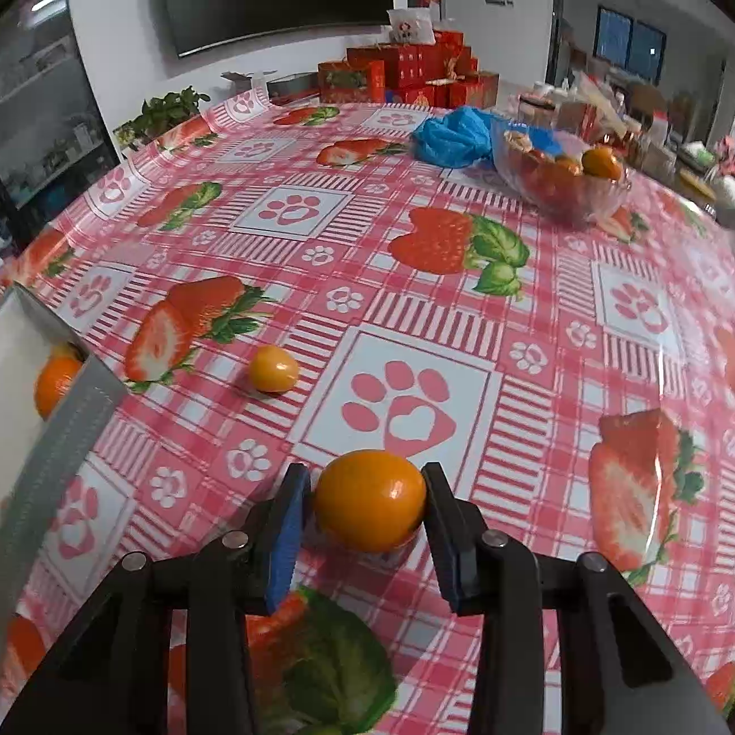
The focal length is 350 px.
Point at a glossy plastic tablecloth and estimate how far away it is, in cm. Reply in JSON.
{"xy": [541, 316], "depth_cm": 16.7}
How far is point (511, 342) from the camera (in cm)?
15.9
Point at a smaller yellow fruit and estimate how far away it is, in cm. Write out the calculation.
Pixel: (273, 368)
Edges: (249, 361), (297, 382)
Apparent size = √((297 - 249)² + (382 - 361)²) = 52 px
Physical size ≈ 2.3 cm
Depth = focal length × physical size / apparent size = 350 × 2.3 / 52 = 15.5 cm
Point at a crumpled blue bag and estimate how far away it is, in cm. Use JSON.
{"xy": [450, 135], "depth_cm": 24.8}
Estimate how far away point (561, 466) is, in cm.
12.6
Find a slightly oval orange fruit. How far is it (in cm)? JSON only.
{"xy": [370, 500], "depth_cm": 9.7}
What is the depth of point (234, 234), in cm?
21.8
